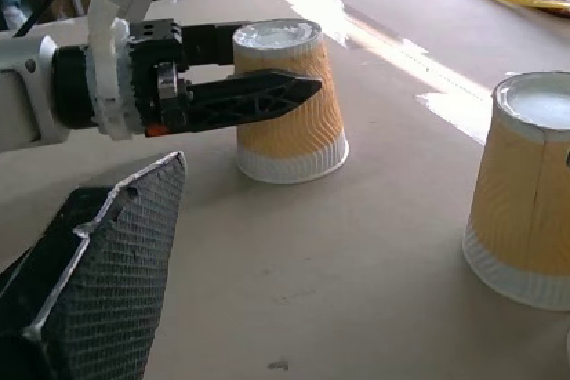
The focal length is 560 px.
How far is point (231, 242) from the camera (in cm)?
29.8
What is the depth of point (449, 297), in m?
0.250
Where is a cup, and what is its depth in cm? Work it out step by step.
Position in the image: (527, 245)
Edge pixels: (520, 302), (567, 73)
Apparent span = sqrt((567 - 520)^2 + (302 - 73)^2) = 234 px
Actual span: about 10.2 cm
Distance = focal length * actual span / apparent span = 560 * 10.2 / 234 = 24.4 cm
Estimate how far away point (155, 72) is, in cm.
29.5
